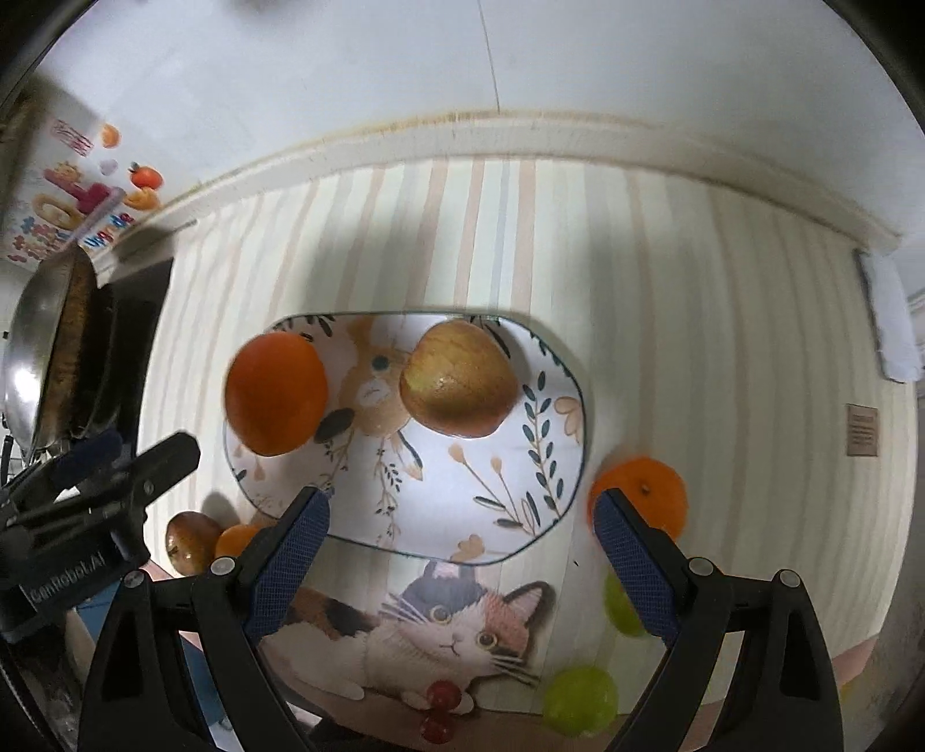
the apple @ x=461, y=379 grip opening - 2.5 inches
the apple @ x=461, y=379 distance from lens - 7.2 inches
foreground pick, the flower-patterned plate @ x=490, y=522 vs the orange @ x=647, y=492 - the orange
